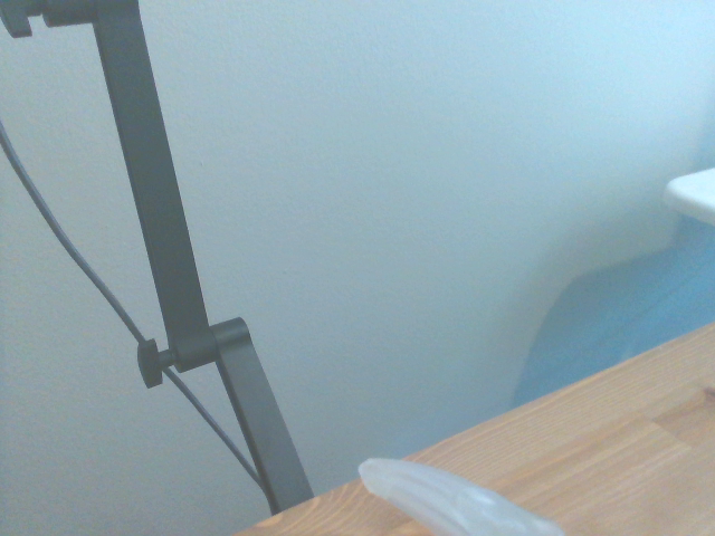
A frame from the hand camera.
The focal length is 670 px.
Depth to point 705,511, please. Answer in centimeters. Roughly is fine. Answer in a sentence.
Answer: From where the picture was taken, point 705,511 is about 38 cm away.
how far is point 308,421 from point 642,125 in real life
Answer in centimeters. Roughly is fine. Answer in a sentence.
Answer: As the crow flies, point 642,125 to point 308,421 is 56 cm.
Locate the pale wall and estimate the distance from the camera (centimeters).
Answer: 425,200, 74 cm
